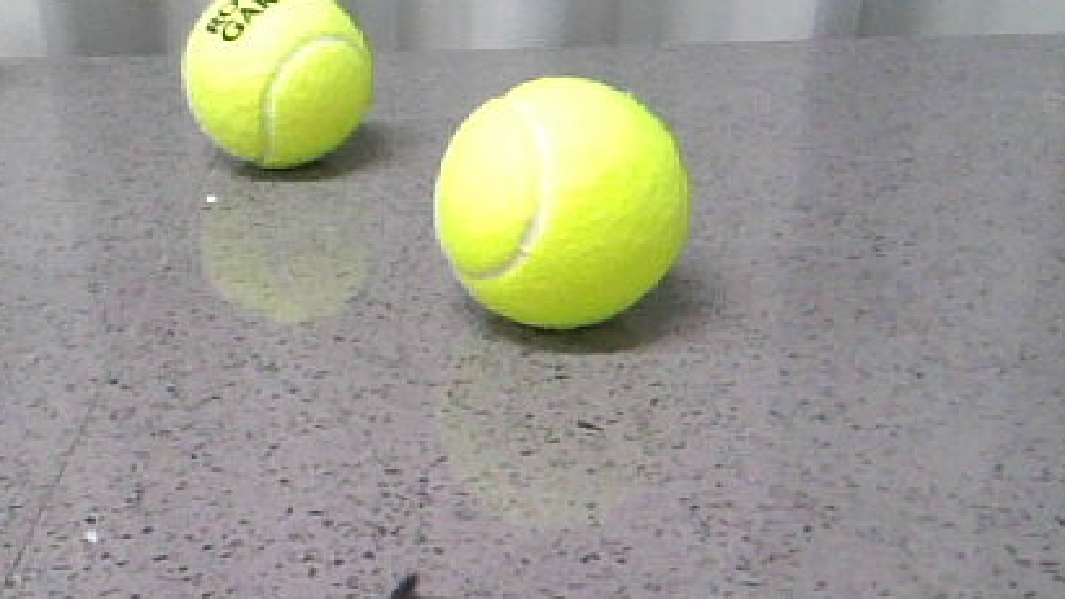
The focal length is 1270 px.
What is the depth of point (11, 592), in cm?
25.4
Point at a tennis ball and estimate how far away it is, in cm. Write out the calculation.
Position in the image: (561, 182)
Endpoints: (436, 203), (687, 203)
Size in pixels = 687 - 436 = 251 px
True size ≈ 6.4 cm
Distance = focal length × true size / size in pixels = 1270 × 6.4 / 251 = 32.4 cm
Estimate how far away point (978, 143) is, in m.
0.471
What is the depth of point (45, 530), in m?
0.272
